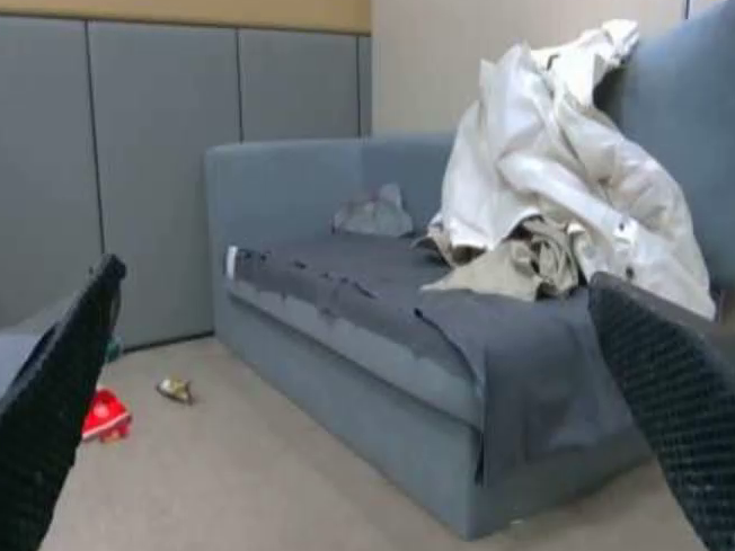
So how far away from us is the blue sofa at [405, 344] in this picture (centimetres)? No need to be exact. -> 98 cm
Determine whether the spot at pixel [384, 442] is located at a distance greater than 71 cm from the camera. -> yes
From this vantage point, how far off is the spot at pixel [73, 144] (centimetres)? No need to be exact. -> 162 cm
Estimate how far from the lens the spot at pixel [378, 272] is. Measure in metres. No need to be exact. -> 1.26 m
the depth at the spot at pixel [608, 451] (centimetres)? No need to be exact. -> 105 cm
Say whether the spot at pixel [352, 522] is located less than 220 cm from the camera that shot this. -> yes
